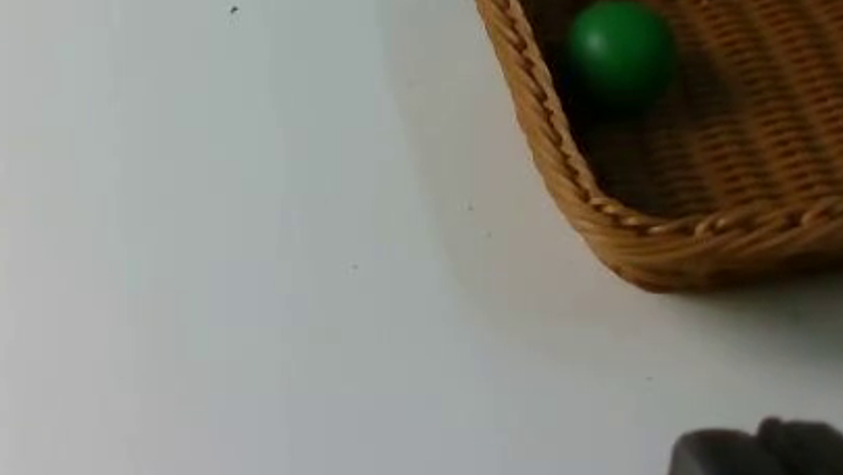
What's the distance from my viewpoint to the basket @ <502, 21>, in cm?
47.5 centimeters

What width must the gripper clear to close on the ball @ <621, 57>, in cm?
4.3 centimeters

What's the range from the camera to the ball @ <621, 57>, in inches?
19.2 inches

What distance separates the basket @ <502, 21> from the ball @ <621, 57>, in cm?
5.1 centimeters

